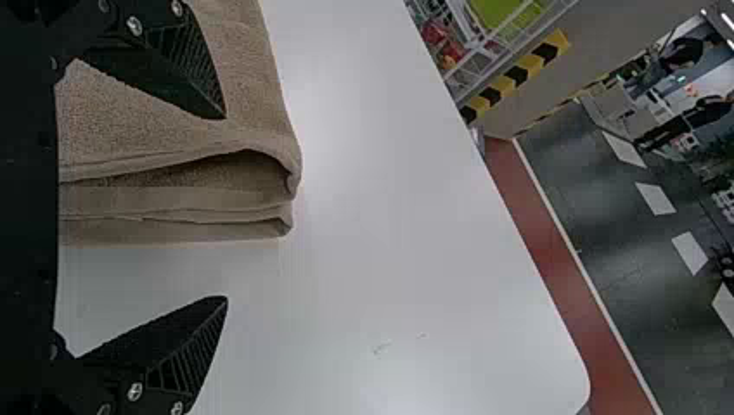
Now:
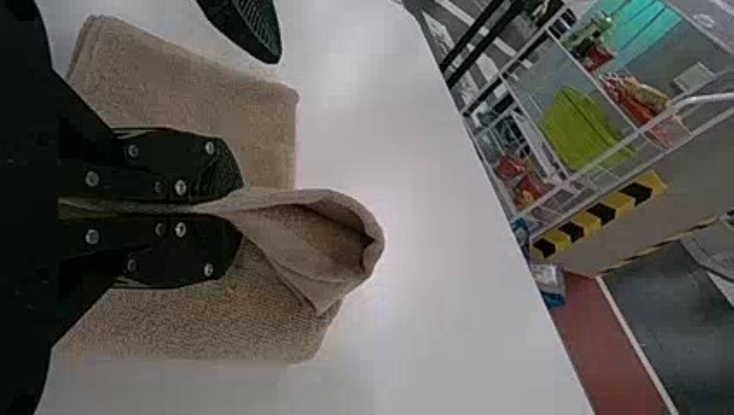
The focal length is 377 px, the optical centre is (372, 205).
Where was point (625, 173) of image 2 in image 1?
[535, 30]
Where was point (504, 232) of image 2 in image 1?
[425, 57]
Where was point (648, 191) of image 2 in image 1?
[555, 50]
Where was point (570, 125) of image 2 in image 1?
out of view
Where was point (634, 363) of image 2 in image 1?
[539, 207]
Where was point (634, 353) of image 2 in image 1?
[540, 199]
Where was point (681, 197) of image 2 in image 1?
[581, 55]
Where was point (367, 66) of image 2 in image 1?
out of view
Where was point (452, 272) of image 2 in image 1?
[385, 79]
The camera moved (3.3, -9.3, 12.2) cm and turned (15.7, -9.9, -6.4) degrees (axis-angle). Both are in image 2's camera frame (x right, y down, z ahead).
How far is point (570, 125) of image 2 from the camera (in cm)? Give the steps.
In image 1: out of view, so can't triangulate
Depth ~ 155.6 cm
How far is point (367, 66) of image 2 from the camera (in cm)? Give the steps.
In image 1: out of view, so can't triangulate
Depth ~ 58.8 cm
